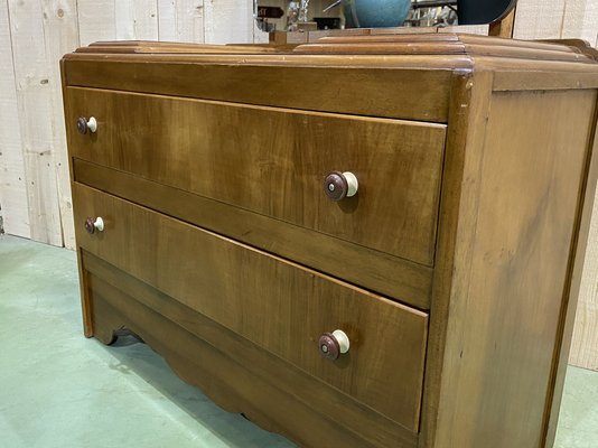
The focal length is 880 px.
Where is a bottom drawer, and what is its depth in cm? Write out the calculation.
Pixel: (268, 301)
Opposite edges: (76, 207), (422, 379)
Size in the image = sqrt((422 - 76)^2 + (379 - 207)^2) = 386 px
Actual size ≈ 78.0 cm
Distance = focal length * actual size / size in the image = 880 * 78.0 / 386 = 177.8 cm
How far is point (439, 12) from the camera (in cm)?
204.9
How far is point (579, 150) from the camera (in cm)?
176.4
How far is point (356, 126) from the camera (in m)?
1.540
